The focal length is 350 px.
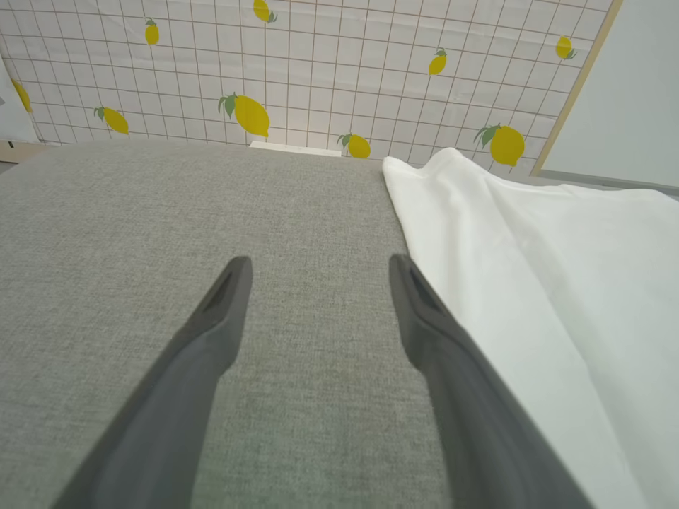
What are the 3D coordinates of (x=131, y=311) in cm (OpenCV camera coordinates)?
(-10.4, 2.9, 16.4)

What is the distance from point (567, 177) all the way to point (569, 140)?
0.105 metres

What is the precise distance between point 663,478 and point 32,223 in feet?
1.168

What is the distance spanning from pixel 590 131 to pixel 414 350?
3.744 ft

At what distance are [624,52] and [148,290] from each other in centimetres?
113.2

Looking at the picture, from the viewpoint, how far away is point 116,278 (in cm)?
18.0

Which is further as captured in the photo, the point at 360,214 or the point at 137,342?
the point at 360,214

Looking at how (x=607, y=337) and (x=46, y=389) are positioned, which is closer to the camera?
(x=46, y=389)

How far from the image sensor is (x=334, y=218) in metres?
0.241

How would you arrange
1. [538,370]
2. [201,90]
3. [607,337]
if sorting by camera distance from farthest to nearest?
[201,90] → [607,337] → [538,370]

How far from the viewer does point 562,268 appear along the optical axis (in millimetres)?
221

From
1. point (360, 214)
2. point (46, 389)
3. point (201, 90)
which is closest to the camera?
point (46, 389)

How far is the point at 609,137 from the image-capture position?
3.192 ft

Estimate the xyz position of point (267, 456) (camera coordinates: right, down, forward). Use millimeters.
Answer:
(-27, 74, 125)

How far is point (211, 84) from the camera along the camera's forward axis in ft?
2.415

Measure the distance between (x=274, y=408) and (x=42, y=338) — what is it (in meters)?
0.116

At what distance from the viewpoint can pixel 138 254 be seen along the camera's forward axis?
0.642 ft

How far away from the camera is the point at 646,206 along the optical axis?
0.305 m

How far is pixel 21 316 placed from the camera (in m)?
0.155

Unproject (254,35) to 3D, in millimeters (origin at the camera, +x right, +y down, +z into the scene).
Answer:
(-174, -450, 672)

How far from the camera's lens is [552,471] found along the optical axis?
0.201 ft

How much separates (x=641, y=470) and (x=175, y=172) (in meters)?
0.323
